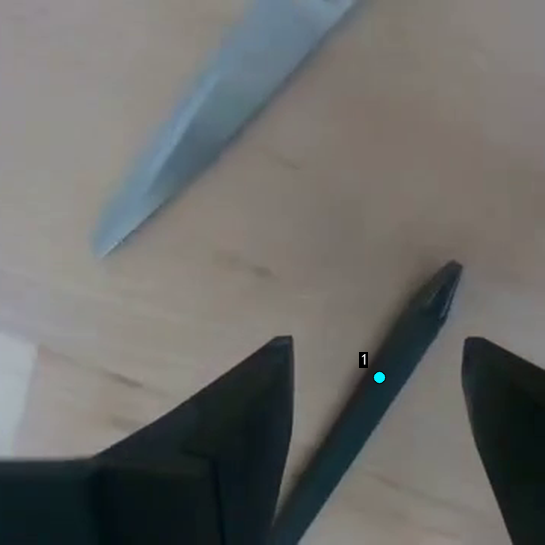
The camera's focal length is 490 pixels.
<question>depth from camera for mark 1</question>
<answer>4.9 in, roughly.</answer>
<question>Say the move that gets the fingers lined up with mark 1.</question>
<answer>0.0 in left and 0.5 in down in the tool frame.</answer>
